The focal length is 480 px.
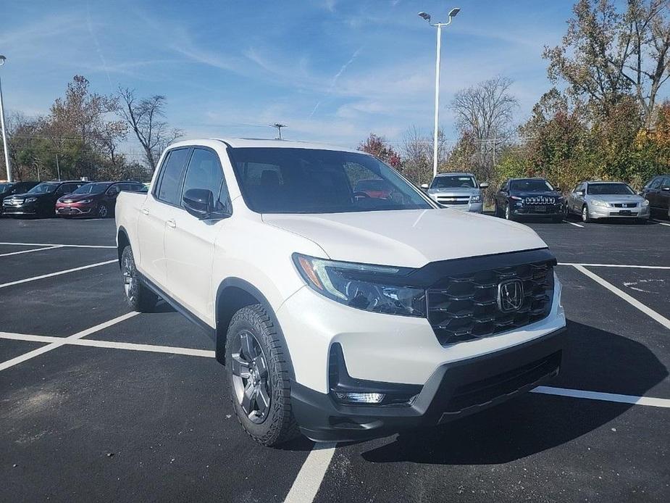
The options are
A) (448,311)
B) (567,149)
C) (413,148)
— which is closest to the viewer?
(448,311)

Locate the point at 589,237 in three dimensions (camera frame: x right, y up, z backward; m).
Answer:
(6.68, 0.37, -12.73)

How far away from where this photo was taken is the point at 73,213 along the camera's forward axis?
19.4 metres

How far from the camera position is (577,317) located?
544cm

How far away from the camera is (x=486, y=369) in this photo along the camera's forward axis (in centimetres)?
239

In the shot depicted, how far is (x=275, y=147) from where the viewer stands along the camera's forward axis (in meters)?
3.93

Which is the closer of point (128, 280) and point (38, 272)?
point (128, 280)

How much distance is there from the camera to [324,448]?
2.90 m

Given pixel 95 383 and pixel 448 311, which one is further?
pixel 95 383

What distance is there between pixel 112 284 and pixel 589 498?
677 cm

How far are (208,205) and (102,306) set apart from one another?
360 cm

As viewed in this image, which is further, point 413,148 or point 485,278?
point 413,148

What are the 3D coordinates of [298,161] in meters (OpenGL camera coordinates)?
(-0.30, 0.73, -3.90)

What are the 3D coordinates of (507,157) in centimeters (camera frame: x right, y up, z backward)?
(1075, 585, -3023)

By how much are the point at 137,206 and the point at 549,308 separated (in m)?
4.13

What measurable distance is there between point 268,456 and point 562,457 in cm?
168

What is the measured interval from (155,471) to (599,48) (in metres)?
33.2

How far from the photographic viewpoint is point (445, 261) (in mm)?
2424

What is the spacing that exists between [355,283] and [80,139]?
43.0 meters

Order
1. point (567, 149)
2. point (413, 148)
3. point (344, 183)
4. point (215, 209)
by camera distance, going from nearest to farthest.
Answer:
point (215, 209)
point (344, 183)
point (567, 149)
point (413, 148)

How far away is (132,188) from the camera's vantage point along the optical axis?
21.4 metres

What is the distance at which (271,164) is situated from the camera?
373 cm

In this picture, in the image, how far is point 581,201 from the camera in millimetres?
16984
